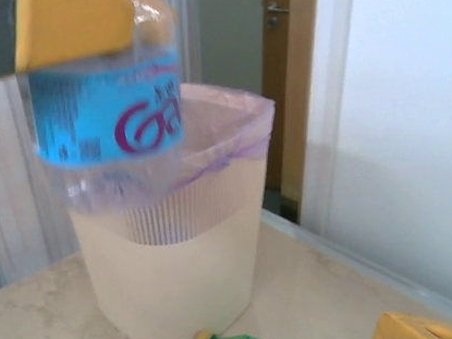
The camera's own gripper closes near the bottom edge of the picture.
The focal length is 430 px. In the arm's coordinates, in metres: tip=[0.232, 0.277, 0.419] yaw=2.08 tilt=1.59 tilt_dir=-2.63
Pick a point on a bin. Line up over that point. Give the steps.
Bin: at (169, 264)
Spot straight below the gripper: below the picture
Offset right in the picture ≈ -0.024 m
Offset up in the picture ≈ 0.325 m
Picture right, in the arm's axes = (cos(yaw), sin(yaw)) = (cos(2.08), sin(2.08)) = (-0.487, 0.873)
Picture up, in the arm's axes = (-sin(yaw), cos(yaw)) = (-0.873, -0.487)
Move = offset right × picture right + offset up × picture up = -0.024 × (-0.487, 0.873) + 0.325 × (-0.873, -0.487) = (-0.272, -0.179) m
New position = tip + move = (0.232, 0.277) + (-0.272, -0.179) = (-0.040, 0.098) m
Length of the move = √((-0.272)² + (-0.179)²) = 0.326 m
Lined up before the move (within 0.02 m)? 0.326 ≥ 0.02, so no
